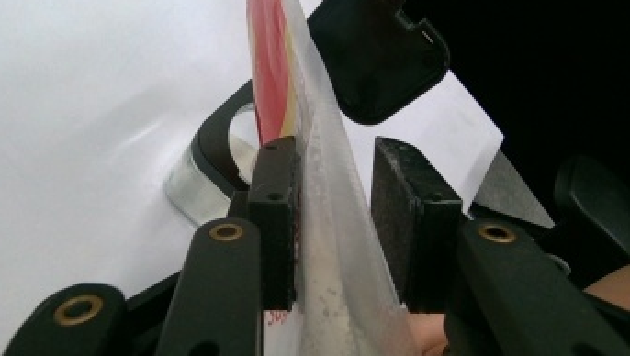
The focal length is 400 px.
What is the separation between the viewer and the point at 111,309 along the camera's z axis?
0.06 meters

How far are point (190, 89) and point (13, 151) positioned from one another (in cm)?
12.1

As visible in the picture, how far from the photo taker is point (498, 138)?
481 millimetres

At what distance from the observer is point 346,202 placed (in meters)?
0.09

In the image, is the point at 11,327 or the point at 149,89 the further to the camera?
the point at 149,89

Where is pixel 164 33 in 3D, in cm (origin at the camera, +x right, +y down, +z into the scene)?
(-11.6, -11.1, 29.5)

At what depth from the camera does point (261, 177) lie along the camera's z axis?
3.43 inches

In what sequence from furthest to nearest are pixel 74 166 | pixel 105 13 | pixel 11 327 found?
pixel 105 13 → pixel 74 166 → pixel 11 327

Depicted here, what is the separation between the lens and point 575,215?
0.37 m

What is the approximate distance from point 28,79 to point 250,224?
242 mm

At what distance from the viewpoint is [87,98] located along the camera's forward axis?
0.25 meters

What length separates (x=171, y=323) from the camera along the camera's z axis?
0.05m

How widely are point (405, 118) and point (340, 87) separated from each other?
19.1cm

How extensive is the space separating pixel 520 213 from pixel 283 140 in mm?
1514

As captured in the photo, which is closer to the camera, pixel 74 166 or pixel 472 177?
pixel 74 166

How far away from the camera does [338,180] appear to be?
0.09 metres

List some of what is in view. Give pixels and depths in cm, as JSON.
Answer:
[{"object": "lid", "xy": [375, 46], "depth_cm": 21.0}, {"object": "pouch", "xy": [324, 173], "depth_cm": 9.3}]

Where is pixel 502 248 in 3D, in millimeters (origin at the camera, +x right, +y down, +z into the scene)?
(33, 12, 71)
